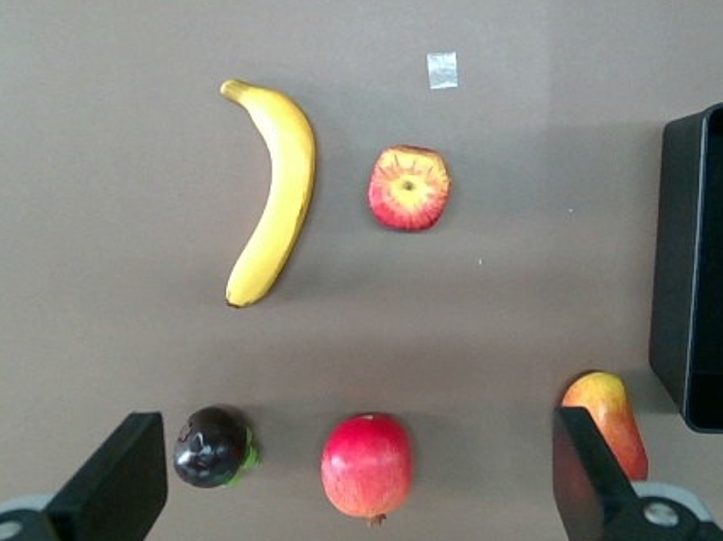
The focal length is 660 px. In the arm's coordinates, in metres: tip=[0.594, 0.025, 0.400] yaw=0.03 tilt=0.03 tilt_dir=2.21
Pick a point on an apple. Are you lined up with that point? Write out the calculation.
Apple: pixel (409, 177)
Going straight down, the gripper lands at: (401, 228)
Error right in the picture ≈ 0.006 m
Error up in the picture ≈ 0.040 m
Picture right, in the arm's axes = (cos(yaw), sin(yaw)) = (cos(0.03), sin(0.03)) = (1.000, 0.030)
Picture up, in the arm's axes = (-sin(yaw), cos(yaw)) = (-0.030, 1.000)
Move = error right × picture right + error up × picture up = 0.006 × (1.000, 0.030) + 0.040 × (-0.030, 1.000) = (0.005, 0.040) m
Goal = tip + move = (0.594, 0.025) + (0.005, 0.040) = (0.599, 0.065) m
Length of the move = √(0.005² + 0.040²) = 0.040 m
Lined up (within 0.02 m)? 0.040 ≥ 0.02, so no
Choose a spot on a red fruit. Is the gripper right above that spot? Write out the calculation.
Red fruit: pixel (368, 449)
Going straight down, the gripper lands at: (401, 228)
Error right in the picture ≈ -0.029 m
Error up in the picture ≈ -0.176 m
Picture right, in the arm's axes = (cos(yaw), sin(yaw)) = (cos(0.03), sin(0.03)) = (1.000, 0.030)
Picture up, in the arm's axes = (-sin(yaw), cos(yaw)) = (-0.030, 1.000)
Move = error right × picture right + error up × picture up = -0.029 × (1.000, 0.030) + (-0.176) × (-0.030, 1.000) = (-0.024, -0.177) m
Goal = tip + move = (0.594, 0.025) + (-0.024, -0.177) = (0.570, -0.152) m
Length of the move = √((-0.024)² + (-0.177)²) = 0.179 m
Lined up (within 0.02 m)? 0.179 ≥ 0.02, so no
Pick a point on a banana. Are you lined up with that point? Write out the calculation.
Banana: pixel (284, 126)
Going straight down, the gripper lands at: (401, 228)
Error right in the picture ≈ -0.095 m
Error up in the picture ≈ 0.082 m
Picture right, in the arm's axes = (cos(yaw), sin(yaw)) = (cos(0.03), sin(0.03)) = (1.000, 0.030)
Picture up, in the arm's axes = (-sin(yaw), cos(yaw)) = (-0.030, 1.000)
Move = error right × picture right + error up × picture up = -0.095 × (1.000, 0.030) + 0.082 × (-0.030, 1.000) = (-0.097, 0.079) m
Goal = tip + move = (0.594, 0.025) + (-0.097, 0.079) = (0.497, 0.104) m
Length of the move = √((-0.097)² + 0.079²) = 0.125 m
Lined up (within 0.02 m)? 0.125 ≥ 0.02, so no
